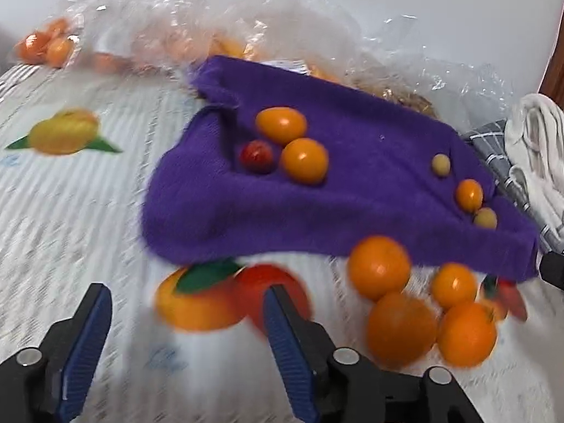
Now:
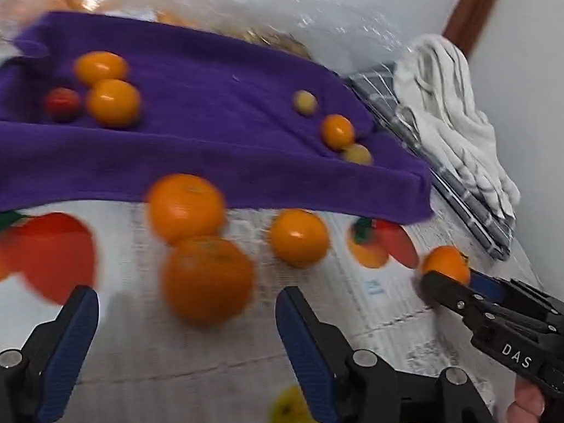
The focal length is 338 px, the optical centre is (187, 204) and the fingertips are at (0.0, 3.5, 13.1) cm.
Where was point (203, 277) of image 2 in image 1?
[407, 331]
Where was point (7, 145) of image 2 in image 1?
[234, 197]
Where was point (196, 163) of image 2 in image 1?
[387, 225]
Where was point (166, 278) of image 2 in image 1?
[366, 329]
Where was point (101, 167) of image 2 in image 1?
[307, 223]
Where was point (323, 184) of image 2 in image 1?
[466, 247]
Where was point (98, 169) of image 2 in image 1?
[304, 224]
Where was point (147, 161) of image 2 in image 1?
[350, 222]
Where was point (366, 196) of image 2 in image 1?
[494, 257]
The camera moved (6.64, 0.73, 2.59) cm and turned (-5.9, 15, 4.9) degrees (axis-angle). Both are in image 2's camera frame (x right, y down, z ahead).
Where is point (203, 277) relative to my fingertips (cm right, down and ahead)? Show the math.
Match in image 1: (407, 331)
Lens distortion: too large to triangulate
Estimated depth ≈ 13.0 cm
Right of the camera = (x − centre x) × depth / focal length = (203 − 187) × 13.0 / 338 = 0.6 cm
Down from the camera = (y − centre y) × depth / focal length = (277 − 204) × 13.0 / 338 = 2.8 cm
From the fingertips = (right, down, depth) − fingertips = (0.6, 2.8, 13.0) − (0.0, 3.5, 13.1) = (0.6, -0.7, -0.1) cm
Between the fingers? yes
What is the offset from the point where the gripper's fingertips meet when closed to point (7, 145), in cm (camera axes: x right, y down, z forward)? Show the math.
Match in image 1: (234, 197)
Lens distortion: too large to triangulate
Estimated depth ≈ 14.3 cm
Right of the camera ≈ -8.6 cm
Down from the camera ≈ -2.9 cm
From the fingertips = (right, down, depth) − fingertips = (-8.6, -2.9, 14.3) − (0.0, 3.5, 13.1) = (-8.6, -6.4, 1.2) cm
Between the fingers? no
